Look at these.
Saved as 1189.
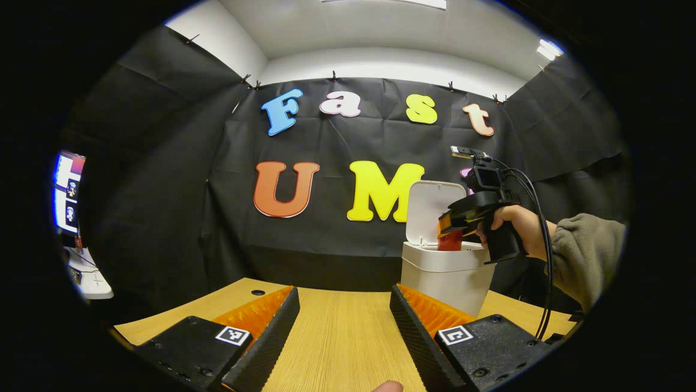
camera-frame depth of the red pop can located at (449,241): 33.2 centimetres.
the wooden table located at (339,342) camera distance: 30.5 centimetres.
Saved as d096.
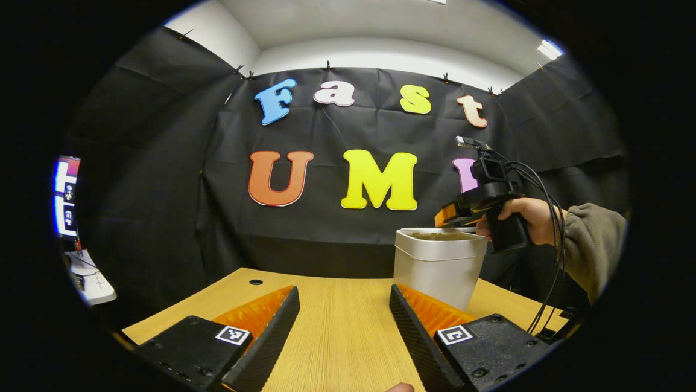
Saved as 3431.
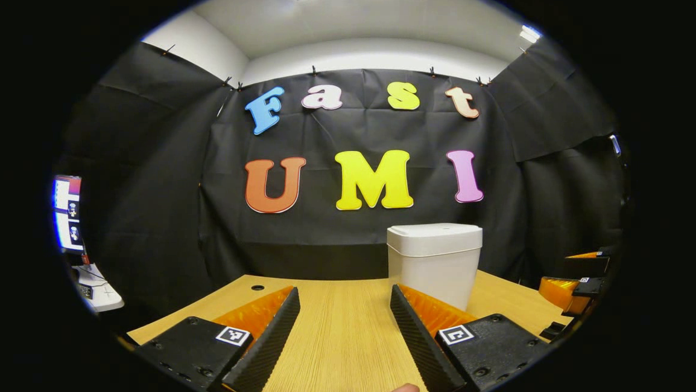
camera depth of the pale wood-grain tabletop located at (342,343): 29.0 centimetres.
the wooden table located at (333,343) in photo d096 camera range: 28.6 centimetres.
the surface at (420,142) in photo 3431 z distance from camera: 85.6 centimetres.
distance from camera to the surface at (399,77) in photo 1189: 98.1 centimetres.
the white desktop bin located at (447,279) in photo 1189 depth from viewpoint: 27.1 centimetres.
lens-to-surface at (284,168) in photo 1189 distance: 81.2 centimetres.
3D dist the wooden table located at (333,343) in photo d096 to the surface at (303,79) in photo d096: 129.3 centimetres.
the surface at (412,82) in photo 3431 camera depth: 92.6 centimetres.
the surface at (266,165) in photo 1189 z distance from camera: 80.4 centimetres.
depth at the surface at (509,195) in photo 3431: 72.4 centimetres.
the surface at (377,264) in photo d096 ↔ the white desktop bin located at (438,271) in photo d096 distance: 46.4 centimetres.
